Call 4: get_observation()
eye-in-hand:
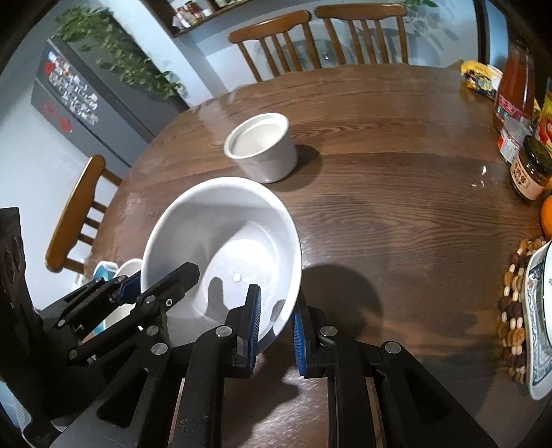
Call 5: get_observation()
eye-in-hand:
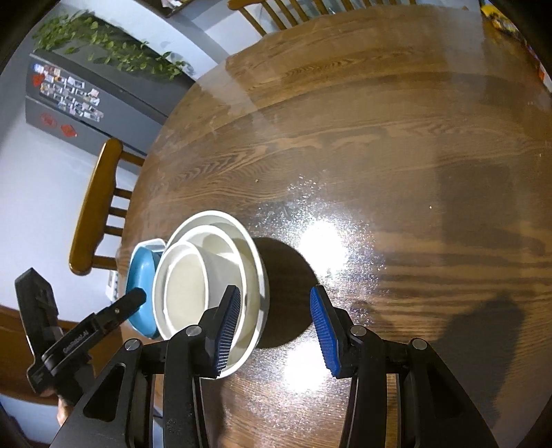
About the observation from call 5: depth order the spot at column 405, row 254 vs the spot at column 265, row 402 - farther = The spot at column 265, row 402.
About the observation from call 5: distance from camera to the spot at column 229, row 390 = 16 centimetres.
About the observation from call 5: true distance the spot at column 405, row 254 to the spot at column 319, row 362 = 10 centimetres.
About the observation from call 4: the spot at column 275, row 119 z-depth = 22 centimetres.
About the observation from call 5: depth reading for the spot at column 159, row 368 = 6 centimetres.
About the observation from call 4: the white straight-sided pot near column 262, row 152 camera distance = 20 centimetres.
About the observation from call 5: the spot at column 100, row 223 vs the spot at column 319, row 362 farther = The spot at column 100, row 223.
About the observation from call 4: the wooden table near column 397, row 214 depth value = 18 centimetres.
